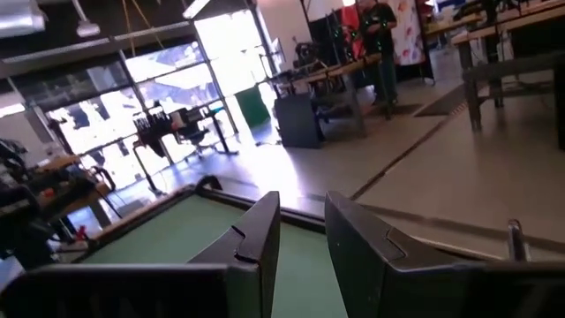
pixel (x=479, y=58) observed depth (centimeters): 228
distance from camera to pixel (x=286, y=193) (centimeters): 258
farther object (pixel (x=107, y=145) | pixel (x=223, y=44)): pixel (x=223, y=44)
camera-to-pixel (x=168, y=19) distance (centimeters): 465
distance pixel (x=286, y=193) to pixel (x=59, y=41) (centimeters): 387
